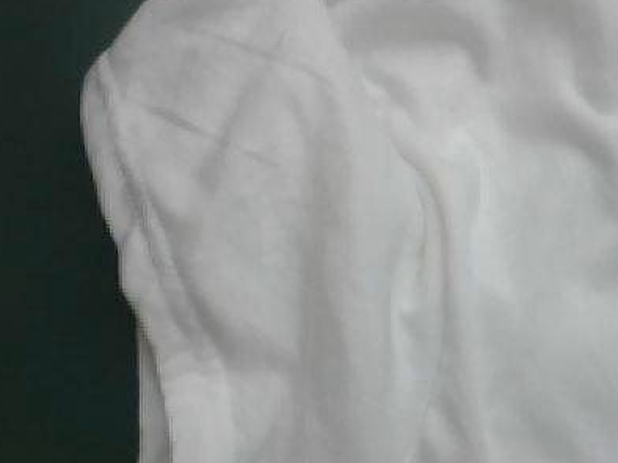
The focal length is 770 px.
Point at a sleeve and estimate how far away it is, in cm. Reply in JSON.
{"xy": [261, 195], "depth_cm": 21.9}
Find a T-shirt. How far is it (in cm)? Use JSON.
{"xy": [463, 248], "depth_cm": 24.1}
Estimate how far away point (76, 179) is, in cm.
24.7
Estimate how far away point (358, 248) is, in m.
0.21
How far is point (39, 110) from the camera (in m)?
0.25
